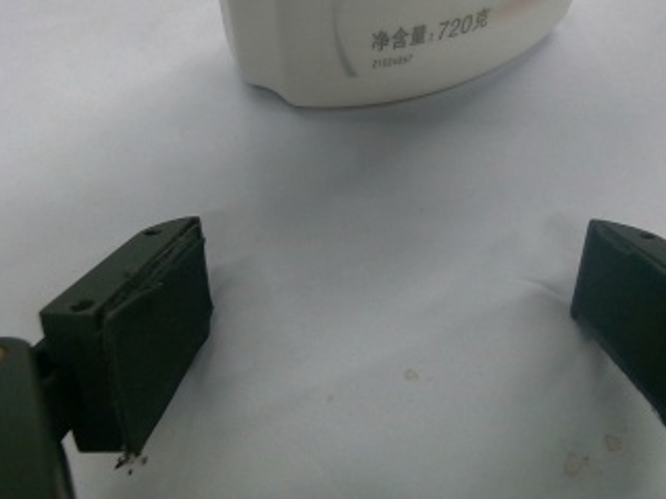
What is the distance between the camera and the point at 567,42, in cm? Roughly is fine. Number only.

13

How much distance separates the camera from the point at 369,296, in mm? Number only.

104

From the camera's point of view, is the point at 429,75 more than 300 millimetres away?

Nope

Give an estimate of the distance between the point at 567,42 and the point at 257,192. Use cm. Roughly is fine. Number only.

10

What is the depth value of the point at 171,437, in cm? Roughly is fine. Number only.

9

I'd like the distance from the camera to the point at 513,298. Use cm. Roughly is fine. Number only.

10

